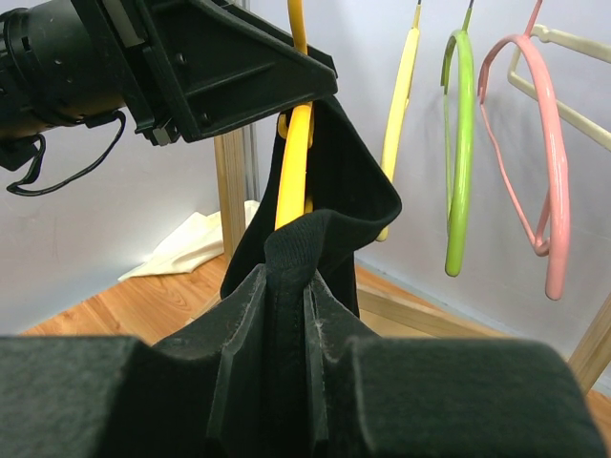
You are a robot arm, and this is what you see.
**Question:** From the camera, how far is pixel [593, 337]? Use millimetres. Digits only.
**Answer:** 420

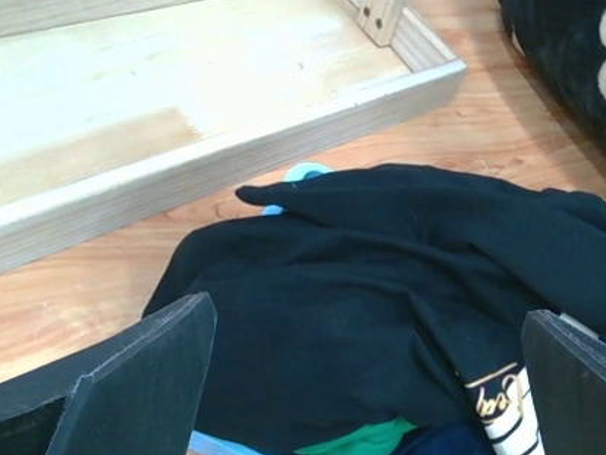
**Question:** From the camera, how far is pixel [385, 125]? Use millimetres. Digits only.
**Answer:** 576

